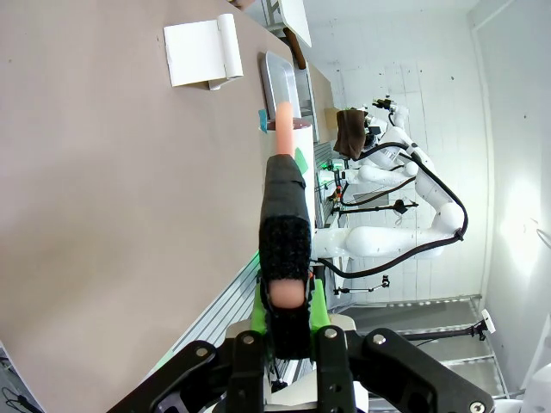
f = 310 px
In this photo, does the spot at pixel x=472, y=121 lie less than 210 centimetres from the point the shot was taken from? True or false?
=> false
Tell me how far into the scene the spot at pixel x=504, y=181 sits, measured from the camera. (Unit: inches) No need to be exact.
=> approximately 114 inches
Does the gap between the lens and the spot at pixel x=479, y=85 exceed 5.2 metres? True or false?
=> false
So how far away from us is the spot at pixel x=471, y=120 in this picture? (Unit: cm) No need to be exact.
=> approximately 320 centimetres
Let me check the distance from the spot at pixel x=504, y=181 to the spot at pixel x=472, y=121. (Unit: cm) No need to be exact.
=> approximately 85 centimetres
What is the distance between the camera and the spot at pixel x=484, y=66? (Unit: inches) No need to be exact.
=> approximately 111 inches
